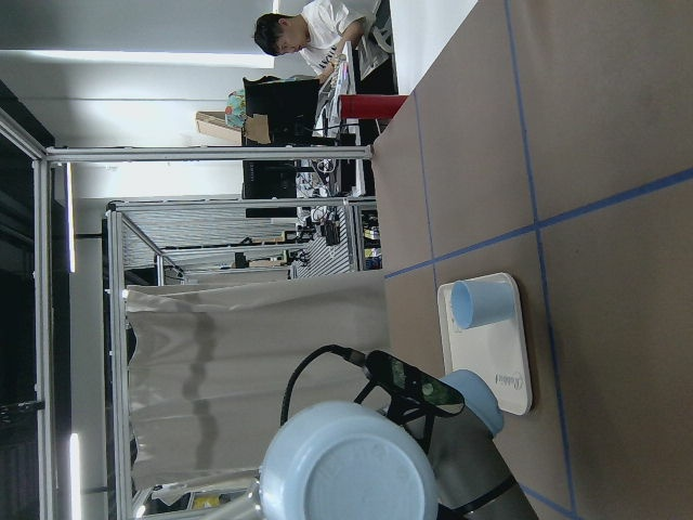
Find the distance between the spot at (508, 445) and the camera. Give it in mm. About 828 millimetres from the camera.
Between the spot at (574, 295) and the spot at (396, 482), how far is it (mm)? Roughly 393 millimetres in a straight line.
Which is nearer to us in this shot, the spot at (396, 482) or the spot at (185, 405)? The closer one is the spot at (396, 482).
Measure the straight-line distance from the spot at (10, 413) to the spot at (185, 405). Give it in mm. The distance is about 739 millimetres.
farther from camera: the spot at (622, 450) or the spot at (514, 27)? The spot at (514, 27) lies farther out.
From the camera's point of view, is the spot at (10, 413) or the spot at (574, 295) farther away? The spot at (10, 413) is more distant.
